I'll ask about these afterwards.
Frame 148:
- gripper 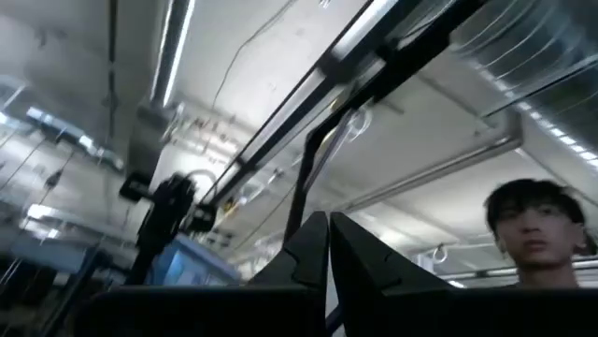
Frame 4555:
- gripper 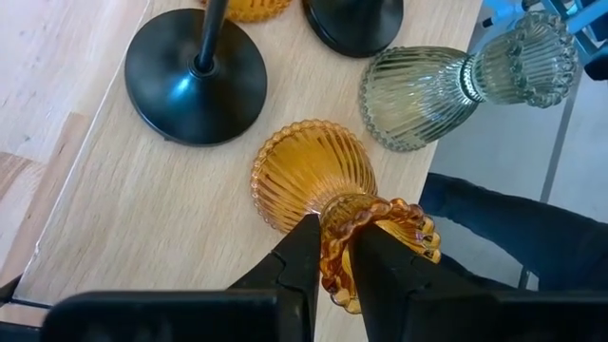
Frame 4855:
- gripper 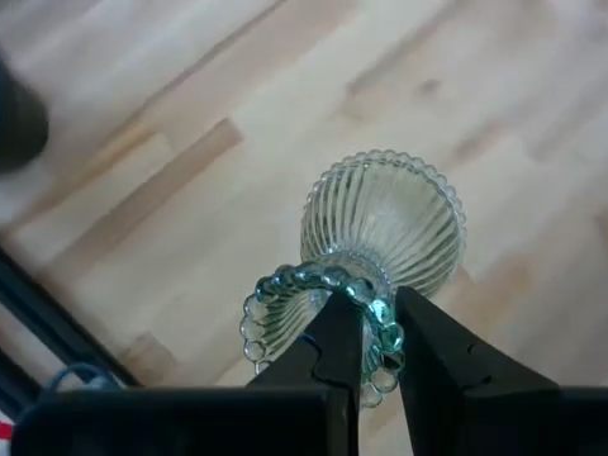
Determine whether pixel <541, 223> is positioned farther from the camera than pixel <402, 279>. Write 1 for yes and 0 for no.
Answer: 1
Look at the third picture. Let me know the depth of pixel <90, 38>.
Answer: I'd estimate 34.4 centimetres.
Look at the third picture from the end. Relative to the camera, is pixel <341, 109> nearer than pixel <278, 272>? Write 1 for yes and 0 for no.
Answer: 0
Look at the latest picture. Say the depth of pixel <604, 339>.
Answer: Approximately 41.1 centimetres.
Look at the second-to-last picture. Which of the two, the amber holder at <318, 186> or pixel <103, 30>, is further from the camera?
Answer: Pixel <103, 30> is the more distant one.
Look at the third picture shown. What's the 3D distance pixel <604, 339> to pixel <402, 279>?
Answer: approx 42.6 centimetres
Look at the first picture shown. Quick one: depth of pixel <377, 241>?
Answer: Depth: 8.0 centimetres.
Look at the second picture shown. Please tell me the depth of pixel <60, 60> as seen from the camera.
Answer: Approximately 25.6 centimetres.
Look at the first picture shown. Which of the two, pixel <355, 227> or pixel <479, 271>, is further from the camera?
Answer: Pixel <479, 271> lies farther out.
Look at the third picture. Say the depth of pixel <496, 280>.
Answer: It's 39.3 centimetres away.
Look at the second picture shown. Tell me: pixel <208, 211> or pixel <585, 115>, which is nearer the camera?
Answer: The nearer one is pixel <208, 211>.
